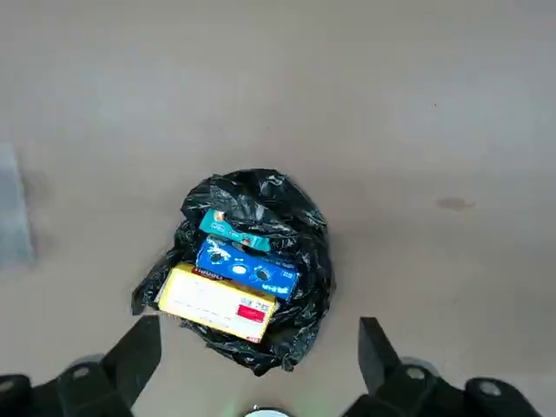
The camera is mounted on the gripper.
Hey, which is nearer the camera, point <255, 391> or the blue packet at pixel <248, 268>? The blue packet at pixel <248, 268>
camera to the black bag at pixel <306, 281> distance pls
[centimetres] 63.7 centimetres
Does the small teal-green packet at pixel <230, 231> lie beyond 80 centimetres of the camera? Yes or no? No
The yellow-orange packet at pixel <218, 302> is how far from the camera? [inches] 24.8 inches
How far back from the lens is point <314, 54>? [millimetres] 578 millimetres
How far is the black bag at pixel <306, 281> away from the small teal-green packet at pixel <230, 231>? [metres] 0.182 metres
